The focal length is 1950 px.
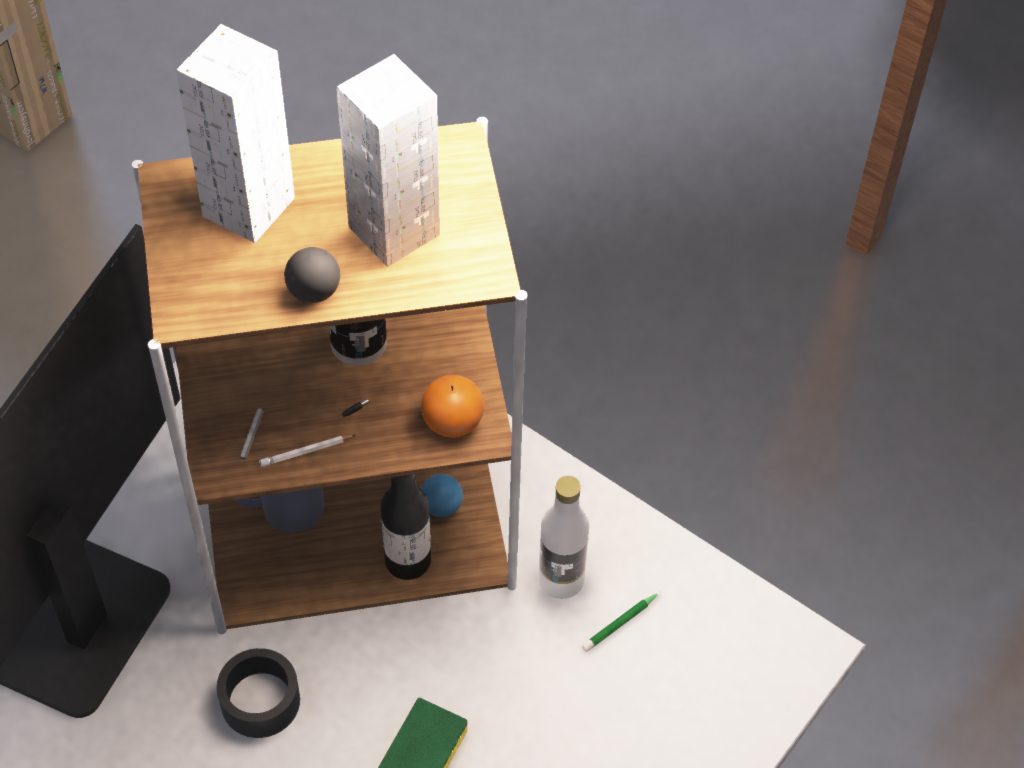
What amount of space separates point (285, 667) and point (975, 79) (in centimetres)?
237.0

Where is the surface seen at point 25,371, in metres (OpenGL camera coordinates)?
(-0.919, 0.024, -3.687)

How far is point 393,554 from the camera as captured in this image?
2469 mm

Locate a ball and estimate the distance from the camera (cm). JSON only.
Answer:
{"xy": [312, 275], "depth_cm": 194.8}

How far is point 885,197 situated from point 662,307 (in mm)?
475

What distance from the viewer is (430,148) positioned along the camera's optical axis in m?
1.920

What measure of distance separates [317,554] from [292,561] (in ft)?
0.110

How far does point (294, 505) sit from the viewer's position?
2.496m

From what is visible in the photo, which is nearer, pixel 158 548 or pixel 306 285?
pixel 306 285

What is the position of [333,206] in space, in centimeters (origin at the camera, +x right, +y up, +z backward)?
(-18.9, 18.8, -206.3)

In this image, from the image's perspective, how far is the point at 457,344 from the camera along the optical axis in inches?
92.32

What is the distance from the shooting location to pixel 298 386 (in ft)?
7.570

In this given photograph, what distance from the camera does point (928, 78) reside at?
4142 millimetres

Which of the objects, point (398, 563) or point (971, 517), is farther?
point (971, 517)

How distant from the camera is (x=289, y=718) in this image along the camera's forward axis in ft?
7.869

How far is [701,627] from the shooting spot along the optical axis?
8.183 feet

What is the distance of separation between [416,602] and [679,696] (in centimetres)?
35.6

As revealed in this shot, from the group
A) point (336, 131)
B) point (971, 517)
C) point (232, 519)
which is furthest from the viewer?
point (336, 131)
